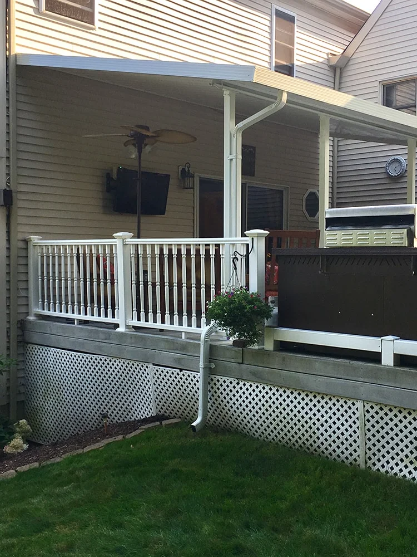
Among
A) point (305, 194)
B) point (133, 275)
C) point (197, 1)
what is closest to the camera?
point (133, 275)

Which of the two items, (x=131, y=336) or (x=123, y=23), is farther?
(x=123, y=23)

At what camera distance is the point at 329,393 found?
423cm

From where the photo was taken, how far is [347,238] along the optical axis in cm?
425

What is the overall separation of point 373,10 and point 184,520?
926 centimetres

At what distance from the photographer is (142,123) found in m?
7.90

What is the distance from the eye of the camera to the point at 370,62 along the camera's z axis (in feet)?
33.3

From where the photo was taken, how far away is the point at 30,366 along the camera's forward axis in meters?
7.03

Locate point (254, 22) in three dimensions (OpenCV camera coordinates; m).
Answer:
(0.72, -4.00, 9.41)

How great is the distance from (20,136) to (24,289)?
1.75m

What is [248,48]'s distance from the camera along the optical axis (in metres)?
9.30

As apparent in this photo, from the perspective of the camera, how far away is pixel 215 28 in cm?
880

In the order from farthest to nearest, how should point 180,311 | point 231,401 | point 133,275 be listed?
point 180,311 > point 133,275 > point 231,401

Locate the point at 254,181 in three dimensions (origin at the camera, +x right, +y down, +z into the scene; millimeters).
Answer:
(704, -1481, 9219)

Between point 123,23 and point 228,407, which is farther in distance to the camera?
point 123,23

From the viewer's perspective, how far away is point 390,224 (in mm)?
4133

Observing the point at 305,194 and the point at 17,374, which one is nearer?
the point at 17,374

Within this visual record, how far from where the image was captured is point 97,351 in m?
6.12

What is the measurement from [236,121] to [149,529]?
255 inches

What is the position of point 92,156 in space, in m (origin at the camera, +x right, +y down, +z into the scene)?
(-1.44, -1.51, 7.47)

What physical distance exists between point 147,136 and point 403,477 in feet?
14.4

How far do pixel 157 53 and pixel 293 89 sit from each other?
11.3ft

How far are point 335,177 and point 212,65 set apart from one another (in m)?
5.84
